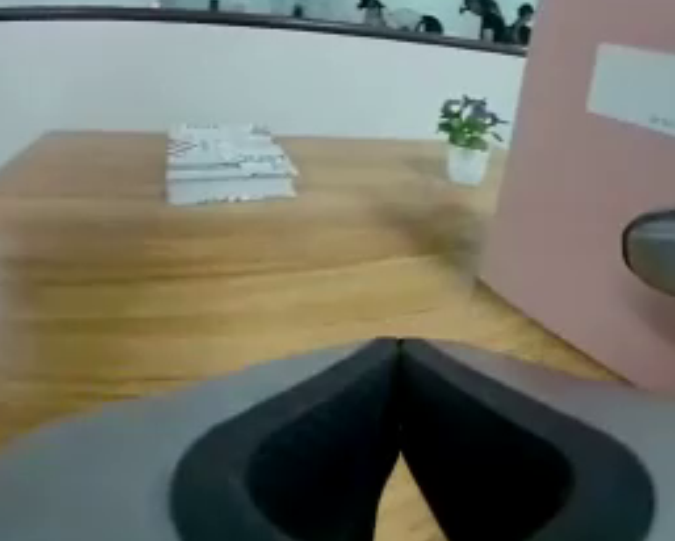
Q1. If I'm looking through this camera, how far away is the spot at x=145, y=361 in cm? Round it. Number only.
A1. 29

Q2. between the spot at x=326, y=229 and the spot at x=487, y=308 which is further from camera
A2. spot at x=326, y=229

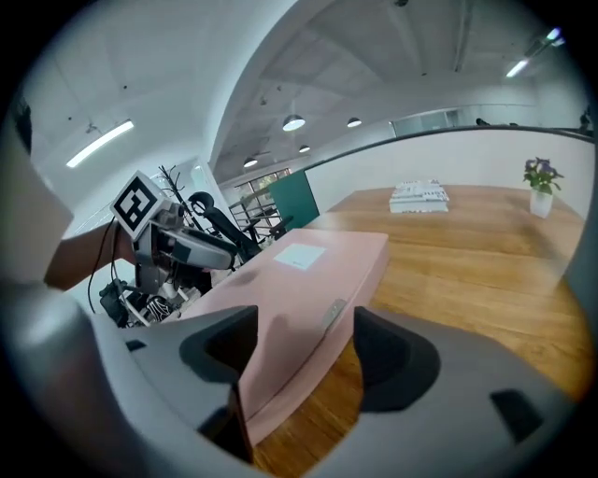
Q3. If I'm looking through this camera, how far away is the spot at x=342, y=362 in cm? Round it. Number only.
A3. 13

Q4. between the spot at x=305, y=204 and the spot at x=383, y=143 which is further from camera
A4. spot at x=305, y=204

